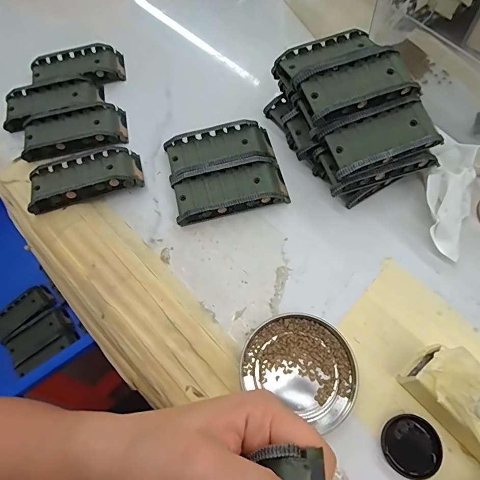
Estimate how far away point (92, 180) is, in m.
0.32
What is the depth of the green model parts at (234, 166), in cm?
32.5
